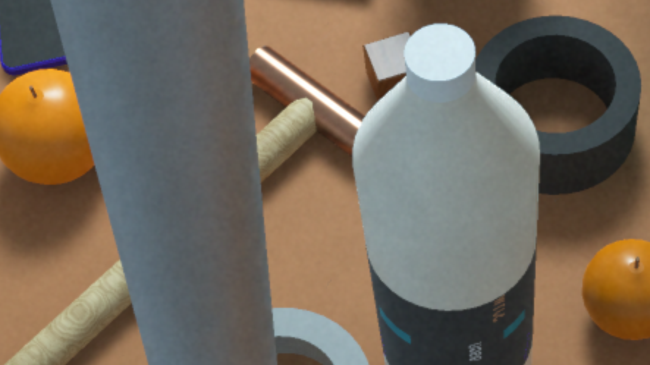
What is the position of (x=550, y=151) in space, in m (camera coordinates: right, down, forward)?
(0.139, -0.019, 0.904)

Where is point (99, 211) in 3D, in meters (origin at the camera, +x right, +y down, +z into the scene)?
(-0.148, 0.019, 0.972)

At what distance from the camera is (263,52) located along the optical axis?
0.994m

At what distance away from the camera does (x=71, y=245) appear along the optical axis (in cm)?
96.0

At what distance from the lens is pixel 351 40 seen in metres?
1.025

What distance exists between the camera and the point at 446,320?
744mm

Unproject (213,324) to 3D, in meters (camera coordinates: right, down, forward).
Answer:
(-0.037, 0.047, 0.493)

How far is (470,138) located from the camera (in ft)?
2.123

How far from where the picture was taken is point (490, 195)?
0.664m

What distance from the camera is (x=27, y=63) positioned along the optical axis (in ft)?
3.386

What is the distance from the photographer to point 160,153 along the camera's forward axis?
403mm

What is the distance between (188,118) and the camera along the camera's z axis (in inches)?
15.43
